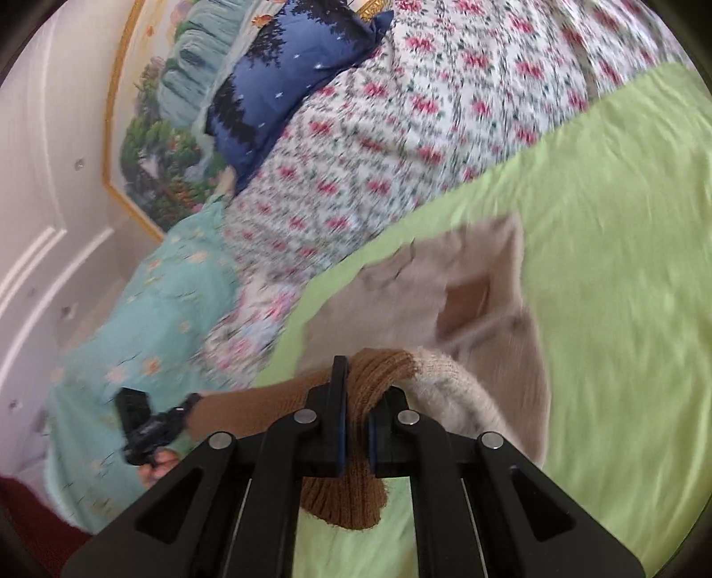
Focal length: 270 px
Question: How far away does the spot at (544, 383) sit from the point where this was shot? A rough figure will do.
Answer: 17 cm

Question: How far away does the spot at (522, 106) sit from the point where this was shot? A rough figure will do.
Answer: 34 cm

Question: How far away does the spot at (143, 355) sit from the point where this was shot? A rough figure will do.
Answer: 60 cm

